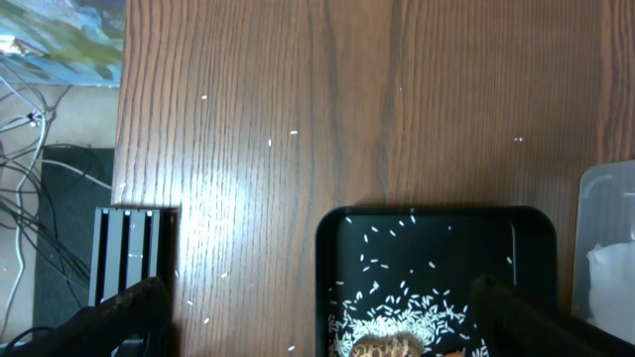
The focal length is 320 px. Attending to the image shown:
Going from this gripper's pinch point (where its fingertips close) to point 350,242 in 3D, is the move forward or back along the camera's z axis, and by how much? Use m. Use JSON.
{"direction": "forward", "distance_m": 0.194}

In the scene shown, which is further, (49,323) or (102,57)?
(49,323)

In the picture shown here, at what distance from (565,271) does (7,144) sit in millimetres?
1622

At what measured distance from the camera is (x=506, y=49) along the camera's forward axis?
0.966 feet

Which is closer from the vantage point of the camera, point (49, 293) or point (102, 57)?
point (102, 57)

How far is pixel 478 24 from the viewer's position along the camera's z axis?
0.296 metres

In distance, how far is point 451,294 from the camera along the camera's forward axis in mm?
284

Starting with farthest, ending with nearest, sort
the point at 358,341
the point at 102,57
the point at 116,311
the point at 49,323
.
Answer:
the point at 49,323
the point at 102,57
the point at 358,341
the point at 116,311

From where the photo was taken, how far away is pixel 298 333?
0.291m

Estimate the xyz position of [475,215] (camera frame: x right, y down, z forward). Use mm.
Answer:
(139, 32, 286)

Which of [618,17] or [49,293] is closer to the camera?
[618,17]

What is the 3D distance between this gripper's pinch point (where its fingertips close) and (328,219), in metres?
0.172

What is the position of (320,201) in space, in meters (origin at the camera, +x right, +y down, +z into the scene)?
(0.001, 0.020, 0.295)

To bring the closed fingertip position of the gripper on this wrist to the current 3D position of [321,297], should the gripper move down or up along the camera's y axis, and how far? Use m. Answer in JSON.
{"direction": "down", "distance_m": 0.068}

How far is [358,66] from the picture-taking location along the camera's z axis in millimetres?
299

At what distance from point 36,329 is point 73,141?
2.200 feet

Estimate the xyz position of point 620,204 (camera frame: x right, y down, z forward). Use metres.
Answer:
(0.264, 0.022, 0.280)

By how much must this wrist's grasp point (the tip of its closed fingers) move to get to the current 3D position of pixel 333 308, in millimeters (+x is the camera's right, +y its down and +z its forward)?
(13, 82, 192)

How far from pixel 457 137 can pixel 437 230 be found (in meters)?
0.087

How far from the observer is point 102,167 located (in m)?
1.141

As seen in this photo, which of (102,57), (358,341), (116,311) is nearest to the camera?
(116,311)

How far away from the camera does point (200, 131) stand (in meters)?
0.302

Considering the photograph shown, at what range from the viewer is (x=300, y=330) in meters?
0.291

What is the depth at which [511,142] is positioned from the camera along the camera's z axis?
0.955ft

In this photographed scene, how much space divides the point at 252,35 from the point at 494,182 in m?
0.262

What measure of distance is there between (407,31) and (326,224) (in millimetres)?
193

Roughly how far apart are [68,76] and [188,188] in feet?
3.668
